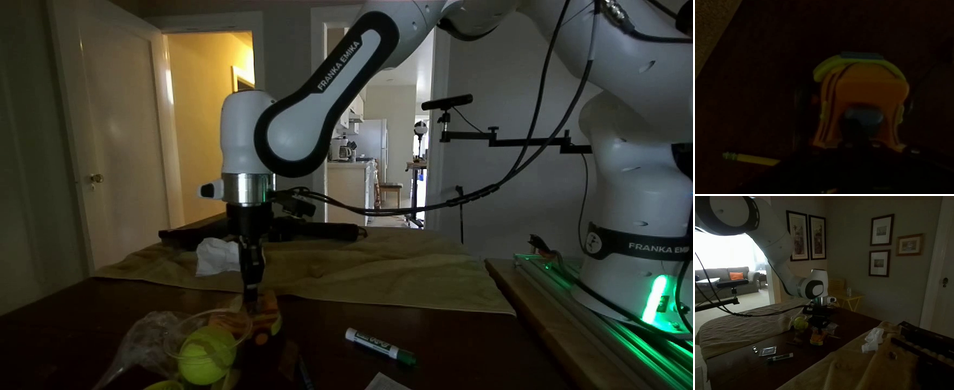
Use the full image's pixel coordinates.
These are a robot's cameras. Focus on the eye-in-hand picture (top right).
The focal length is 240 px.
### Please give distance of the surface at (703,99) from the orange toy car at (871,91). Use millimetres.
150 mm

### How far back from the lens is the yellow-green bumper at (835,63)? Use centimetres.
17.0 cm

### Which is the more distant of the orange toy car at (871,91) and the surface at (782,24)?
the surface at (782,24)

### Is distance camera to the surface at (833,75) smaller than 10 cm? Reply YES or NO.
NO

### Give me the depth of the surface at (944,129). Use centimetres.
24.3 cm

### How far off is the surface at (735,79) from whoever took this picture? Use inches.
8.2 in

